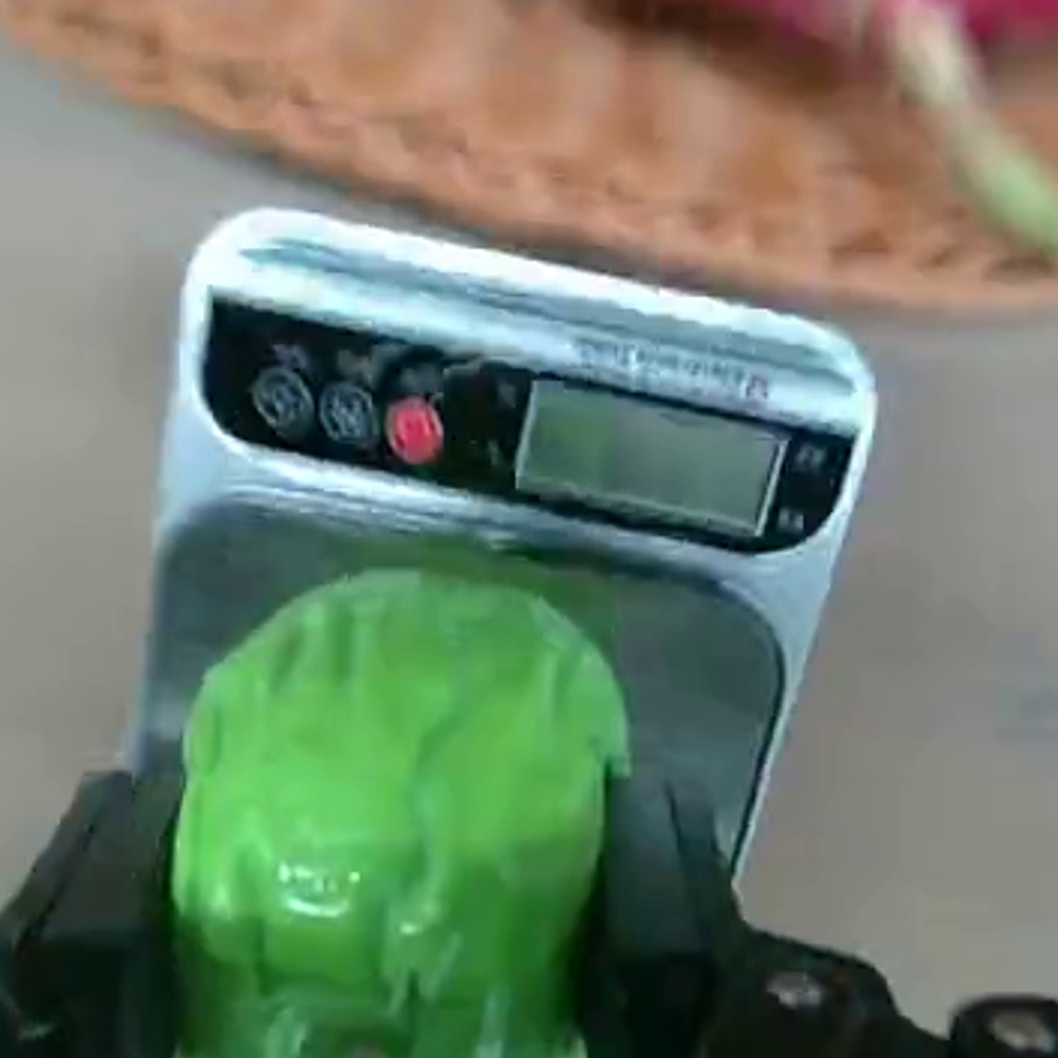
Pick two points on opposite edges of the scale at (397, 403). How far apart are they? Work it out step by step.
True size ≈ 14.7 cm
Edges: (163, 478), (825, 591)
Size in pixels = √((825 - 163)² + (591 - 478)²) = 672 px
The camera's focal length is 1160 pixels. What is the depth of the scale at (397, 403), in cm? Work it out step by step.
Distance = focal length × true size / size in pixels = 1160 × 14.7 / 672 = 25.4 cm
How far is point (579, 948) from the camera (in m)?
0.118
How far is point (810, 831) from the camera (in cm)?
28.8
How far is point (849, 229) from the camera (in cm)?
19.0
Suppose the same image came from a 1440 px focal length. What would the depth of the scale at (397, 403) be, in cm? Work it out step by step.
Distance = focal length × true size / size in pixels = 1440 × 14.7 / 672 = 31.5 cm
